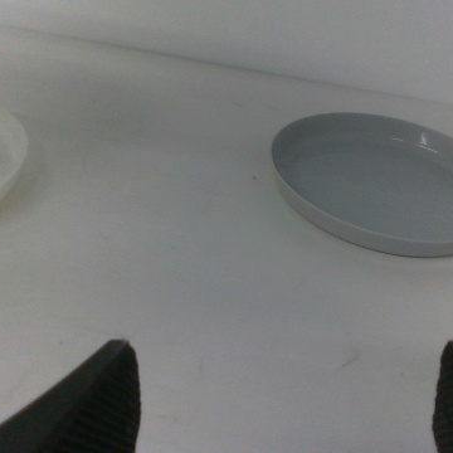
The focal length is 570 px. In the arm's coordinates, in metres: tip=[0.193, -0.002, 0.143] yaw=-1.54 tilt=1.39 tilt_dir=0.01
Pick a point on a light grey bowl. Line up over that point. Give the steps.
Light grey bowl: pixel (394, 183)
Where the gripper would land: below the picture
Error right in the picture ≈ 0.110 m
Error up in the picture ≈ 0.323 m
Picture right, in the arm's axes = (cos(yaw), sin(yaw)) = (cos(-1.54), sin(-1.54)) = (0.031, -1.000)
Picture up, in the arm's axes = (-sin(yaw), cos(yaw)) = (1.000, 0.031)
Move = error right × picture right + error up × picture up = 0.110 × (0.031, -1.000) + 0.323 × (1.000, 0.031) = (0.326, -0.100) m
New position = tip + move = (0.193, -0.002) + (0.326, -0.100) = (0.519, -0.102) m
Length of the move = √(0.326² + (-0.100)²) = 0.341 m
Lined up already (within 0.02 m)? 0.341 ≥ 0.02, so no
